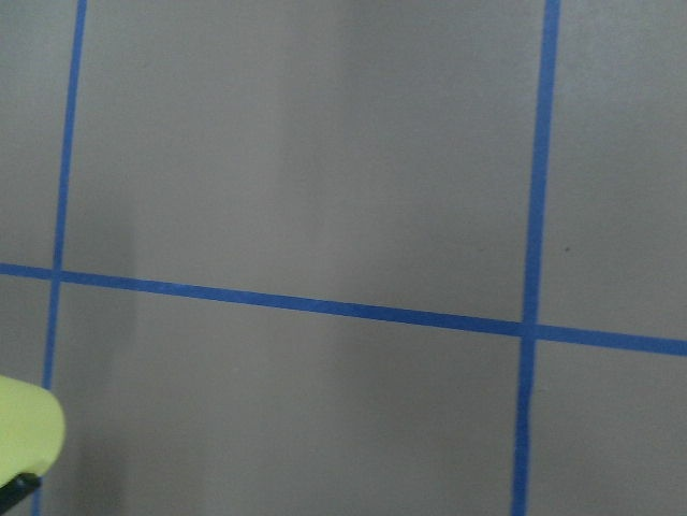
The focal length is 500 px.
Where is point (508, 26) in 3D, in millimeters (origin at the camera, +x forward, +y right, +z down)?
(347, 116, -161)

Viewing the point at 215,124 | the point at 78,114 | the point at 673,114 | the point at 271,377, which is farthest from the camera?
the point at 78,114

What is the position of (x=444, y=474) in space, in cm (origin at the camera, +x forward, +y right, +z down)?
(34.3, 7.0, 15.1)

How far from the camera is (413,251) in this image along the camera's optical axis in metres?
0.357

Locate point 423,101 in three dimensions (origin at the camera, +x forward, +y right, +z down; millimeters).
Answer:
(360, 58, -112)

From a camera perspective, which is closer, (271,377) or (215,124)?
(271,377)

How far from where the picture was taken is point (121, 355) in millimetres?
418

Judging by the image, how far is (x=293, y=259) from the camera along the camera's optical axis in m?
0.381

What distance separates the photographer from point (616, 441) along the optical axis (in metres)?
0.316

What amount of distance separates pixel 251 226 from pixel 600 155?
25.5 centimetres

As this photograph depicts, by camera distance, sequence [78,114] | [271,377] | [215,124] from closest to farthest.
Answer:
[271,377] → [215,124] → [78,114]

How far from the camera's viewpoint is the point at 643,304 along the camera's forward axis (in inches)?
12.43

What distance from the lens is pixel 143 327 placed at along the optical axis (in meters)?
0.413

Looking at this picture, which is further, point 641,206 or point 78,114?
point 78,114

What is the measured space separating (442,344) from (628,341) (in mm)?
117

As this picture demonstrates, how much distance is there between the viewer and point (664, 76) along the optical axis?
319 mm

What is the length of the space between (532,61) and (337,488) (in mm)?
333

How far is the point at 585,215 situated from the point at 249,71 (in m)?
0.275

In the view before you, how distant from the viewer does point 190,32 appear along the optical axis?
416 mm

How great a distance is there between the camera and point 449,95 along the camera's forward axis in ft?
1.167

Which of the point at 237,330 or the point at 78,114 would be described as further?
the point at 78,114

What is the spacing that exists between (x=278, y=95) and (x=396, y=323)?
0.655 feet

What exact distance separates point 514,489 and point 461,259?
15.8 centimetres
